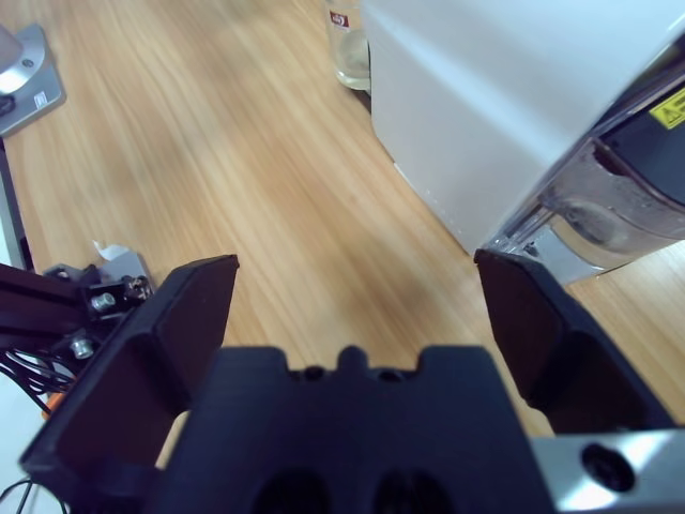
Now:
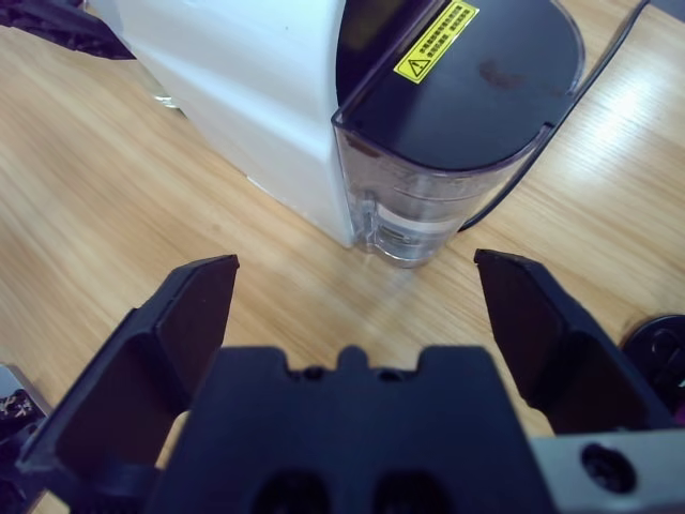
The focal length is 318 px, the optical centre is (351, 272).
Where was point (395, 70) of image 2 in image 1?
[650, 112]
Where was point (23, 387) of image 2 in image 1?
[145, 274]
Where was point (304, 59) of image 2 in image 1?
[605, 78]
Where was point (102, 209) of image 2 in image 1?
[259, 150]
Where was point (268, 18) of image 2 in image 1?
[588, 38]
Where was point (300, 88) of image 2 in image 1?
[578, 99]
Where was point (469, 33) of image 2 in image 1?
out of view
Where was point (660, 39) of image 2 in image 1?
out of view
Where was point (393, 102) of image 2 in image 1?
[647, 136]
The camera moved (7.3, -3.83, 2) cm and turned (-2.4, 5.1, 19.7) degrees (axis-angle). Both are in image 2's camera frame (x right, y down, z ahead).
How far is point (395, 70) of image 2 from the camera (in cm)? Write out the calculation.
Match in image 1: (650, 112)
Lens distortion: too large to triangulate
Estimated depth ≈ 12.6 cm
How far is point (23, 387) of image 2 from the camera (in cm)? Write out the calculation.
Match in image 1: (145, 274)
Lens distortion: too large to triangulate
Estimated depth ≈ 26.6 cm
